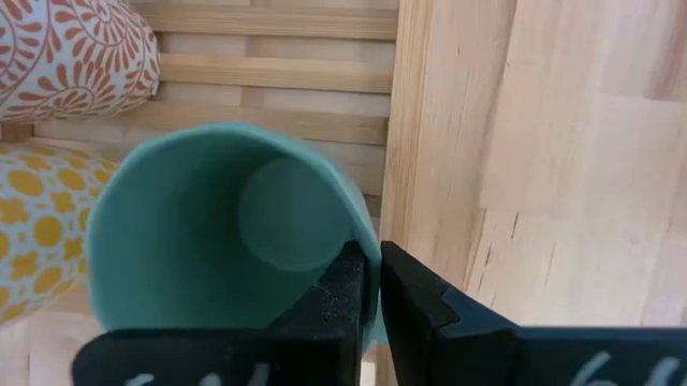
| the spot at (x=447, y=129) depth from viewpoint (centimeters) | 18.3 |
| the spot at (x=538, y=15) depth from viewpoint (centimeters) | 17.0 |
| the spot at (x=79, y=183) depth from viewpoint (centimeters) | 15.6 |
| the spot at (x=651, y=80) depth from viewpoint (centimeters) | 16.7 |
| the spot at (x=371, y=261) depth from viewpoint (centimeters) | 9.3 |
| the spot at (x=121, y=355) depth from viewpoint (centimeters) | 3.5 |
